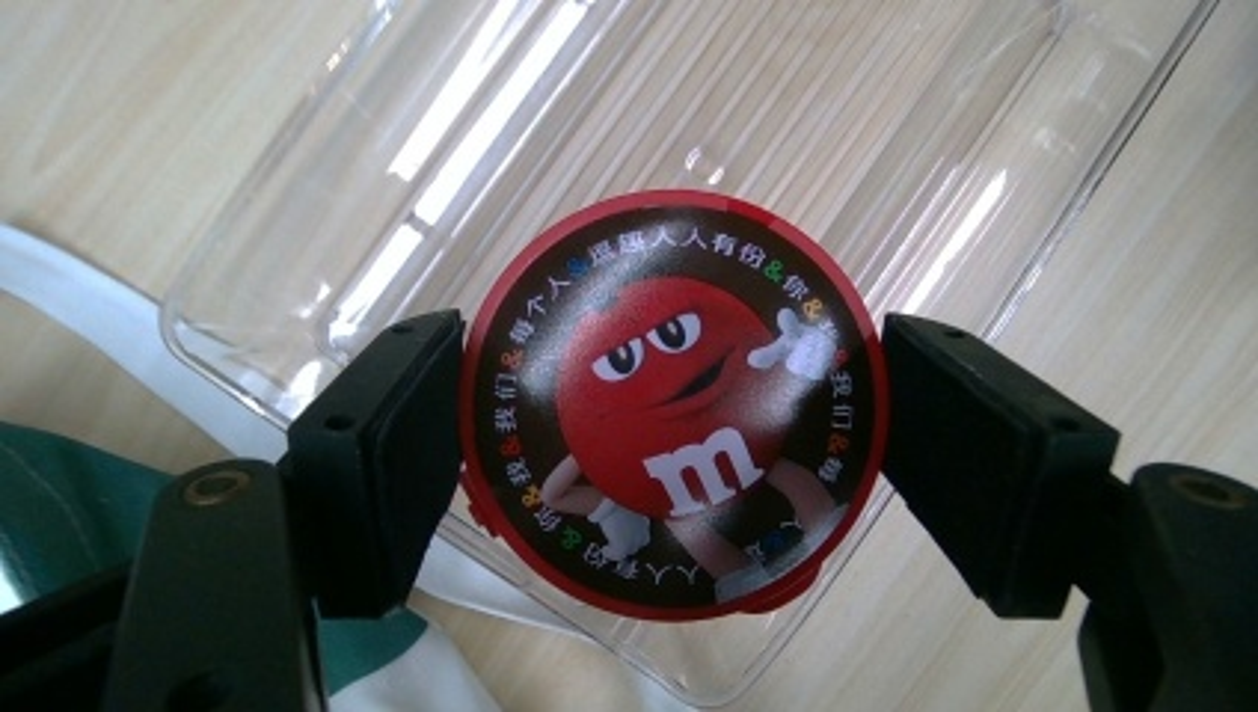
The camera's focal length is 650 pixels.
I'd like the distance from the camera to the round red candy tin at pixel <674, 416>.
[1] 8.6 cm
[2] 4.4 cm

[1] 8.6 cm

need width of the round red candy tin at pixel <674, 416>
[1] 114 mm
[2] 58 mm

[2] 58 mm

